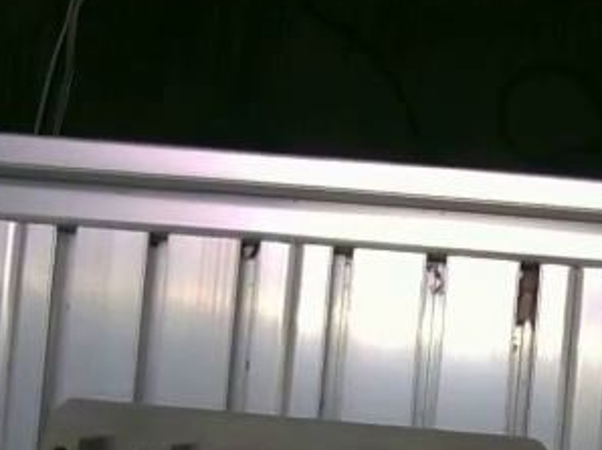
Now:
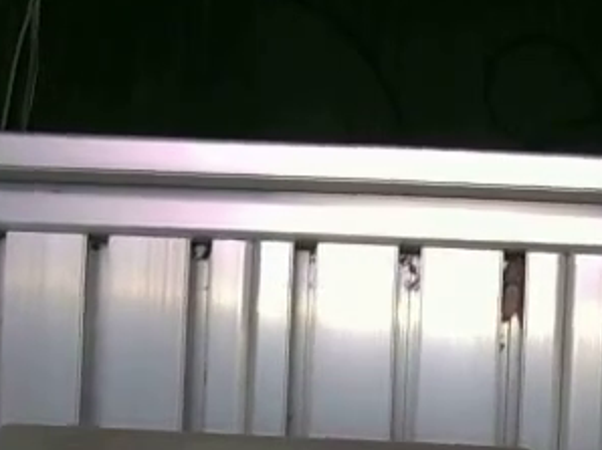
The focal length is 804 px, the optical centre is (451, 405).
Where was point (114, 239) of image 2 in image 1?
[172, 237]
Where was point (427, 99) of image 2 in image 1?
[445, 120]
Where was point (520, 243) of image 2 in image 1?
[535, 255]
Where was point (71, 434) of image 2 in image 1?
[128, 410]
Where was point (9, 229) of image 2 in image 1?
[79, 224]
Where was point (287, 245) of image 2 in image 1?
[327, 249]
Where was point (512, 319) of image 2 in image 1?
[525, 324]
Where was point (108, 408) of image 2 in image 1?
[159, 389]
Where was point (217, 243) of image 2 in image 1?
[264, 244]
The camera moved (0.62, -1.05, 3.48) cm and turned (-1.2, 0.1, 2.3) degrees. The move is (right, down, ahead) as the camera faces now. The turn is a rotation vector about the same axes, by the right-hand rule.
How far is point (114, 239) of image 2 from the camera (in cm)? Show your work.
Same point in image 1: (172, 237)
Lens distortion: small
Without the rotation = (172, 237) rotated by (1.2, -0.1, -2.3) degrees = (162, 231)
Shift in x = 162 − 114 = 48 px
Pixels from centre = 162 − 451 = -289 px
Depth = (focal length × move right − pixels from centre × move ahead) / shift = (804 × 0.62 − (-289) × 3.48) / 48 = (498.48 − (-1005.72)) / 48 = 1504.2 / 48 = 31.3 cm
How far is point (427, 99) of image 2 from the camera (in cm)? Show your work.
Same point in image 1: (445, 120)
Lens distortion: small
Without the rotation = (445, 120) rotated by (1.2, -0.1, -2.3) degrees = (432, 101)
Shift in x = 432 − 427 = 5 px, too small to triangulate
Estimated depth ≈ 114.2 cm
